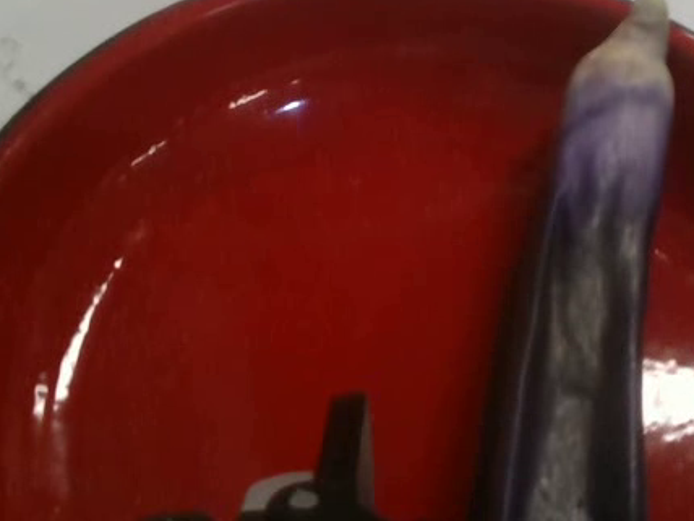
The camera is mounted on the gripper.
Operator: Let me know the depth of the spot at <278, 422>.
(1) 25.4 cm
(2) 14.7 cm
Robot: (1) 25.4 cm
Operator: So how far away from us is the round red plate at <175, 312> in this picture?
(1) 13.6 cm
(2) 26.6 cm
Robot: (2) 26.6 cm
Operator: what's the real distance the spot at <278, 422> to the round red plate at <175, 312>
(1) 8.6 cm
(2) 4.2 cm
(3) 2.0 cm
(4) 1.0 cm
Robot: (2) 4.2 cm
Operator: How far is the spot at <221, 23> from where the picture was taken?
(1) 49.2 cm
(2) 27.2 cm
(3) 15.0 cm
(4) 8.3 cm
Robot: (2) 27.2 cm
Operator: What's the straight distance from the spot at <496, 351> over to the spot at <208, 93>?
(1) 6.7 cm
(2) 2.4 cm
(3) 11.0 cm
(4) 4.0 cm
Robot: (3) 11.0 cm
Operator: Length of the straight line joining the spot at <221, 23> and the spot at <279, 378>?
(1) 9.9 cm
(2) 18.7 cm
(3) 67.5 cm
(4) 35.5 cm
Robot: (1) 9.9 cm
